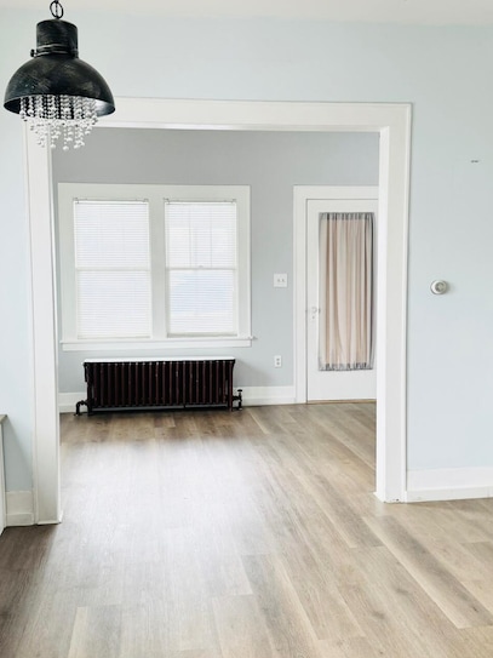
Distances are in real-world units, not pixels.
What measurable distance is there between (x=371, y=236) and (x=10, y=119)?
430 centimetres

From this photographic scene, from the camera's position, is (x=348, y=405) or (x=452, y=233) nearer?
(x=452, y=233)

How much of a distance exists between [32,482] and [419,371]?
7.62 feet

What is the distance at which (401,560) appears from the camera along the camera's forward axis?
3.41 m

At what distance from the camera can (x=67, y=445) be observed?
5.62 m

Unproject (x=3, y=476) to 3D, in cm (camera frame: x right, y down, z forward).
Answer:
(-133, 81, 388)

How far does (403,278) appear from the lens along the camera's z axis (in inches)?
163

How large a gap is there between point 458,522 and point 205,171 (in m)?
4.33

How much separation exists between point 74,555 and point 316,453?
91.7 inches

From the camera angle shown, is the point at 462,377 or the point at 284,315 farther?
the point at 284,315

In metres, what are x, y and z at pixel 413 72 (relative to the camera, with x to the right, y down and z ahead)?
(0.97, -1.49, 4.07)

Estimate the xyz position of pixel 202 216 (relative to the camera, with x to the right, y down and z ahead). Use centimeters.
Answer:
(-43, -112, 702)

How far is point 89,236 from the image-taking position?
683cm

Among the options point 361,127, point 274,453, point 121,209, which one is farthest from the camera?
point 121,209

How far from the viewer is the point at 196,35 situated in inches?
152

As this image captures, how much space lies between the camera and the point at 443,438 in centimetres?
427

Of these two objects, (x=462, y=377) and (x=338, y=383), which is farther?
(x=338, y=383)

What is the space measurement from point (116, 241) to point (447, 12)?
3.94m

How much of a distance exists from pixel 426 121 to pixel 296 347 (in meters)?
3.49

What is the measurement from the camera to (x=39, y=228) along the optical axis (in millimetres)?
3791

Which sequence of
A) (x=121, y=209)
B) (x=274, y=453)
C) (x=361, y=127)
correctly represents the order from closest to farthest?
(x=361, y=127) < (x=274, y=453) < (x=121, y=209)

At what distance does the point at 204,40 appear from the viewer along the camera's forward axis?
3.88 meters

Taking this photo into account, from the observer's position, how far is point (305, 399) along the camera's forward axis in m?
7.30
